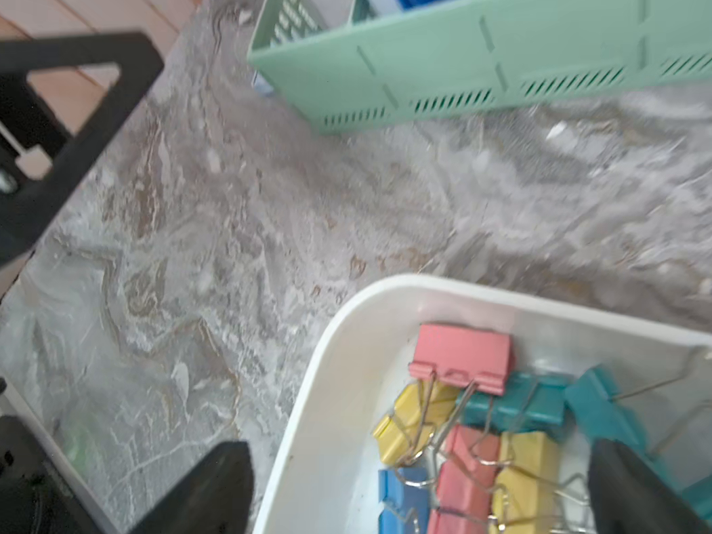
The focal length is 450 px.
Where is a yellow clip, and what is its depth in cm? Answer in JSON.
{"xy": [524, 505], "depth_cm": 19.9}
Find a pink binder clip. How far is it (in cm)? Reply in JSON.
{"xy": [460, 356], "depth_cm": 22.9}
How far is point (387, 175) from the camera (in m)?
0.326
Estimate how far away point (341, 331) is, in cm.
21.8
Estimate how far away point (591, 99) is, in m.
0.285
